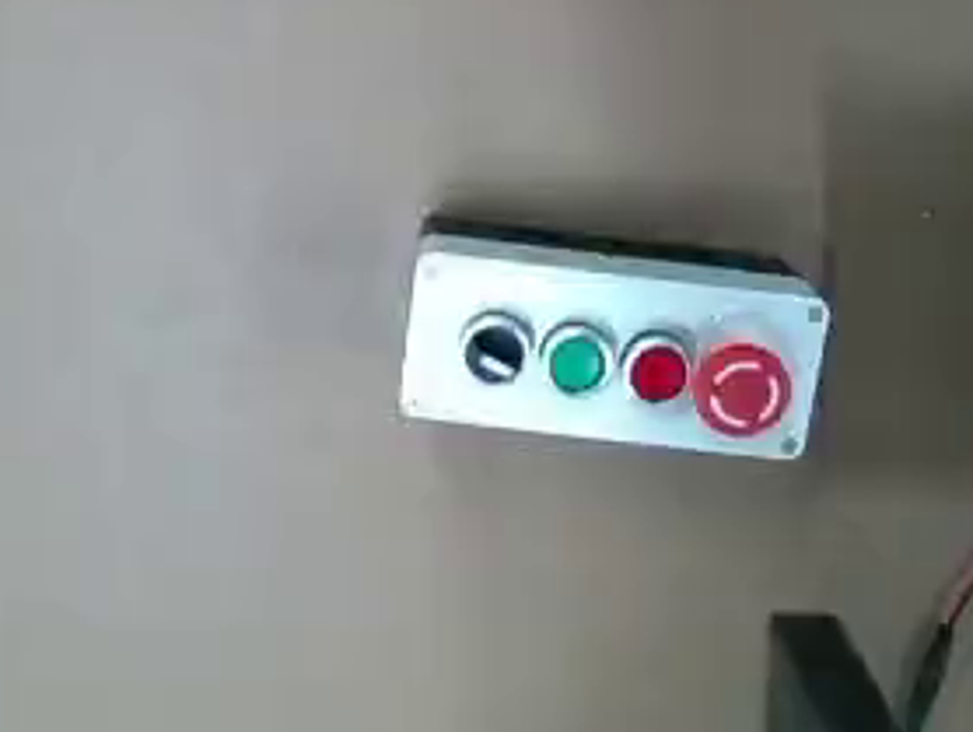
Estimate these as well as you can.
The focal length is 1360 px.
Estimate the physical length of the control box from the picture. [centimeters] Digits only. 17.0
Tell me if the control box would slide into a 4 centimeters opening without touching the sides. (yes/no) No
